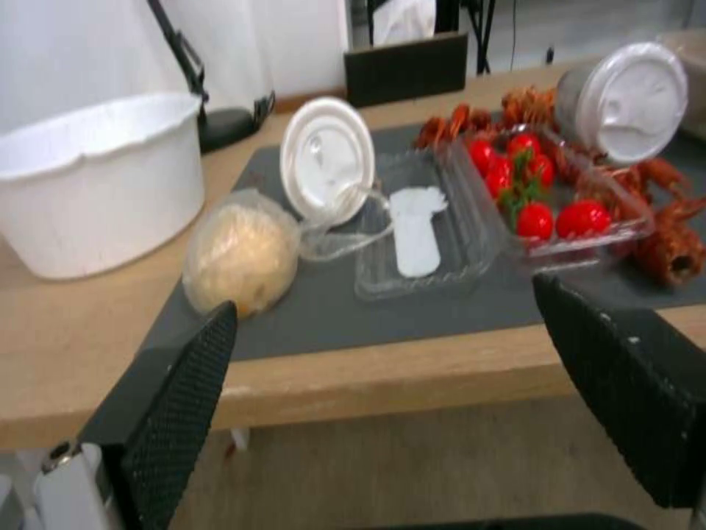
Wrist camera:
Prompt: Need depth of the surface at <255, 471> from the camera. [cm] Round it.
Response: 104 centimeters.

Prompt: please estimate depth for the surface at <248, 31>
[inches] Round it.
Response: 29 inches.

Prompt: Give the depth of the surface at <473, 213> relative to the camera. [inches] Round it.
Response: 12 inches.

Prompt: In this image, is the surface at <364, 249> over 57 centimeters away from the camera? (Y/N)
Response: N.

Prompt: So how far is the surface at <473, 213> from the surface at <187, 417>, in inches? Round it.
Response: 10 inches.

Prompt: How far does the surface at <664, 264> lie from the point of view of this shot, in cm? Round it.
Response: 23 centimeters.

